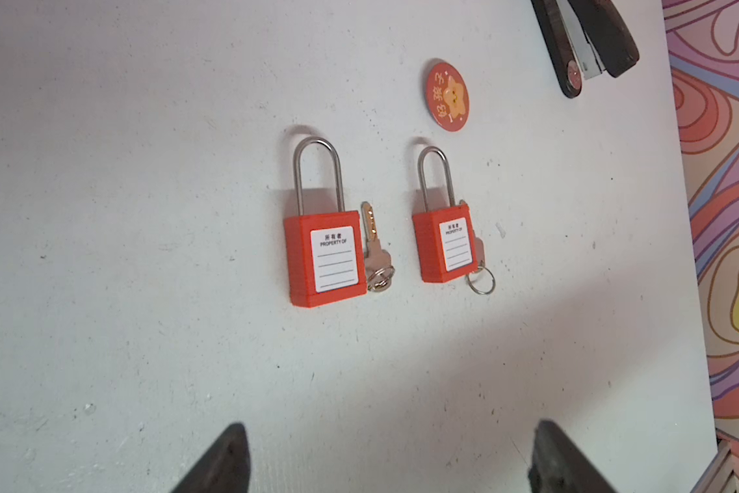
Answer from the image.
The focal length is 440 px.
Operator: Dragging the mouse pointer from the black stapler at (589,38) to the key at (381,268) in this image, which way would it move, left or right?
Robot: left
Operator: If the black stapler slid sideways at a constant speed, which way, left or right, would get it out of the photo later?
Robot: left
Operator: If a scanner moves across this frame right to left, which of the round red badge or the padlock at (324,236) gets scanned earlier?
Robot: the round red badge
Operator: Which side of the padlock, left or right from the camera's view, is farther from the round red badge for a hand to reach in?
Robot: left
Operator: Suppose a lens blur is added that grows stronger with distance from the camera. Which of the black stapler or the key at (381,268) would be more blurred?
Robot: the black stapler
